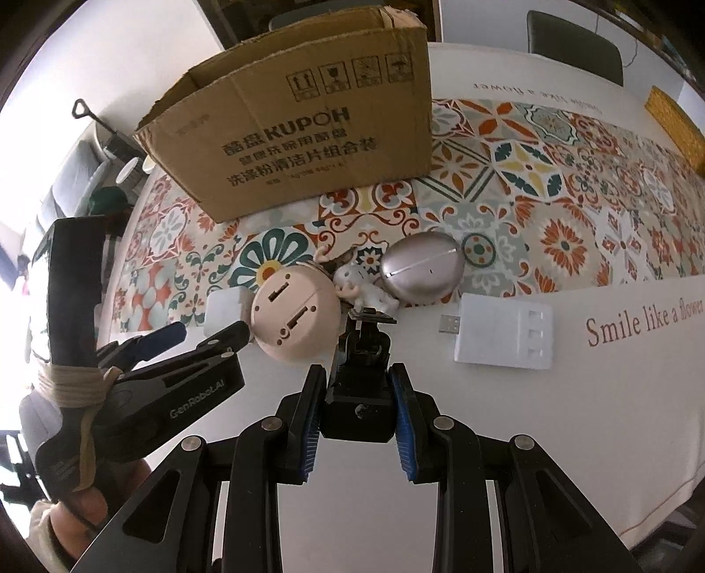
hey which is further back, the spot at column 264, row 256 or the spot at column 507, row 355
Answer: The spot at column 264, row 256.
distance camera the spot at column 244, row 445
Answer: 0.062 m.
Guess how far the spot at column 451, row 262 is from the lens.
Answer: 0.179 m.
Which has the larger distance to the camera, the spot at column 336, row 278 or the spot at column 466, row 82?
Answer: The spot at column 466, row 82.
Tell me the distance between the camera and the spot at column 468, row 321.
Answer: 0.174 m.
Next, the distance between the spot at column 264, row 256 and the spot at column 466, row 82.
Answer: 0.400 m.
